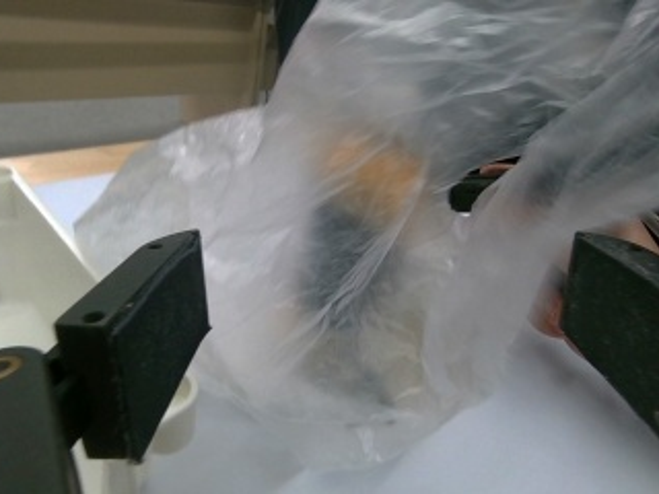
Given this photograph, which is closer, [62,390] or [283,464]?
[62,390]

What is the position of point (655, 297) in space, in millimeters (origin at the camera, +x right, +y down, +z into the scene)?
(55, 8, 73)

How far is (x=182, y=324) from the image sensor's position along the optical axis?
9.2 cm

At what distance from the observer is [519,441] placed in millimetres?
250

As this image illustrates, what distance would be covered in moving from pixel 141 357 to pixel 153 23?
165.8cm

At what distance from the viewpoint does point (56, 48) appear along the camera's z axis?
130.9cm

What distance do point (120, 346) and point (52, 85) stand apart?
158.9 cm

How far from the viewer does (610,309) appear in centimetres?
8.4

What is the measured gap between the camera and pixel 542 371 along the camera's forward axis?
29.8 centimetres

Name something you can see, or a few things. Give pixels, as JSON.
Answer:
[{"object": "bag", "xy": [398, 237]}]

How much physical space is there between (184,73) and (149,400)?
5.705 feet

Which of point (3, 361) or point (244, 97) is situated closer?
point (3, 361)

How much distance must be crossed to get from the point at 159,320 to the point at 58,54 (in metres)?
1.564

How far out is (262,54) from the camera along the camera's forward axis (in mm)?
1771

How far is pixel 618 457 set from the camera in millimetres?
250

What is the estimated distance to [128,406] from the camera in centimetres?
7.0

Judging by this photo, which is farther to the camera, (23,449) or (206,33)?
(206,33)

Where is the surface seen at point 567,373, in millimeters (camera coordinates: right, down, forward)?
(162, 86, 298)
